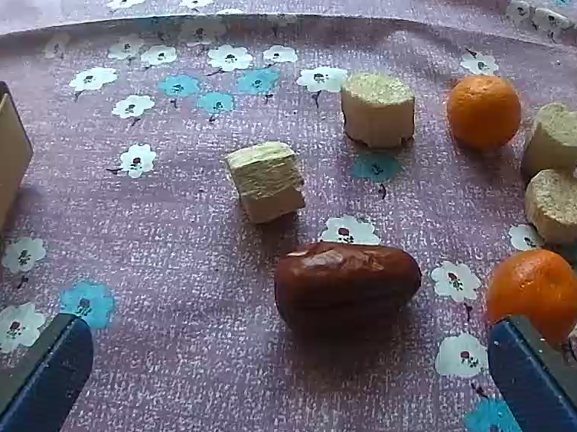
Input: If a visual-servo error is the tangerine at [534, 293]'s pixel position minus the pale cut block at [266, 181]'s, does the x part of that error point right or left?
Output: right
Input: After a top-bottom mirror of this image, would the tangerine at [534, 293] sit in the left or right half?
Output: right
